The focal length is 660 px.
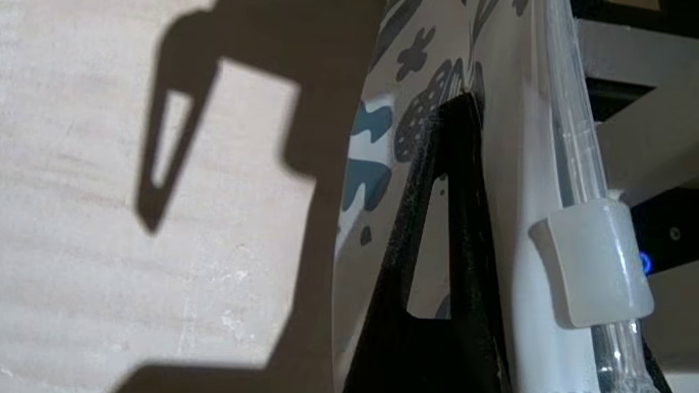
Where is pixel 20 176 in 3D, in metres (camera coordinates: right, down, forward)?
(-0.098, -0.007, 0.209)

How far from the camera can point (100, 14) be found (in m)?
0.23

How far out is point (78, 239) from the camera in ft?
0.68

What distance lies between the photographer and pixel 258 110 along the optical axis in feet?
0.77

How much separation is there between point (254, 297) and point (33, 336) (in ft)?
0.20

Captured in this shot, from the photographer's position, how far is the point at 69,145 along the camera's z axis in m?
0.21

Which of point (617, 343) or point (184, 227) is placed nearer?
point (617, 343)

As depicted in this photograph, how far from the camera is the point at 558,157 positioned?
0.07 meters

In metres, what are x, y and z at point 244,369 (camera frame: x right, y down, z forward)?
(-0.031, 0.052, 0.210)

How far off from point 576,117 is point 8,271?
180mm

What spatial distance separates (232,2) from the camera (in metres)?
0.24

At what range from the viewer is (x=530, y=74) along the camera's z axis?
7.8 centimetres

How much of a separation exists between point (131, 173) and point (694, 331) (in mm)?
278

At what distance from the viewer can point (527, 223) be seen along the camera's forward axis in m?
0.07

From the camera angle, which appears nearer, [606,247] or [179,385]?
[606,247]

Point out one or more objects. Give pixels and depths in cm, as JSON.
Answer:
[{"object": "white slider", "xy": [592, 260], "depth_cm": 6.6}]

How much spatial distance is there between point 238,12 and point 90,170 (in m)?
0.08

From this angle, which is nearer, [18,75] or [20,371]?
[20,371]
